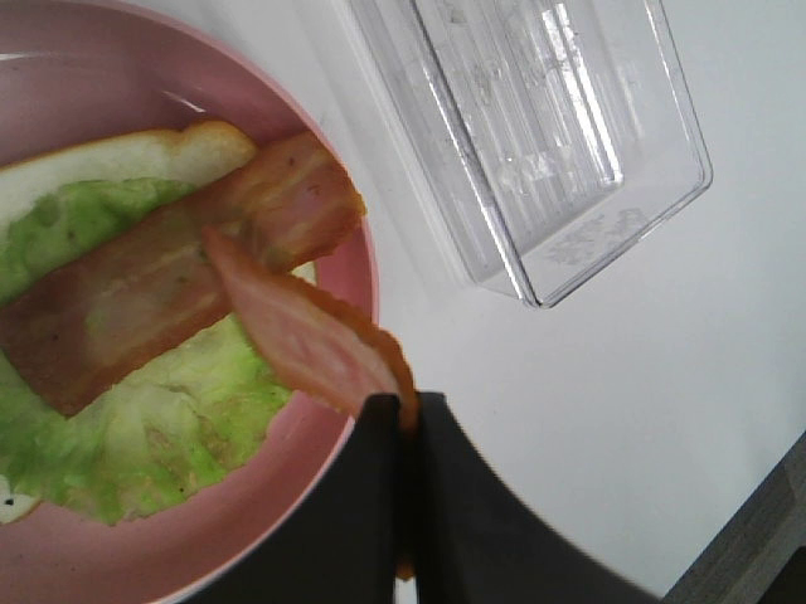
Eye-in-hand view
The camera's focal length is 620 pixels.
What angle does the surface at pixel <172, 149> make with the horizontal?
16°
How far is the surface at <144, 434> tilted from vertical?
88°
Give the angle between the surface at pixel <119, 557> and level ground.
31°
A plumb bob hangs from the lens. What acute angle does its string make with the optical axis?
30°
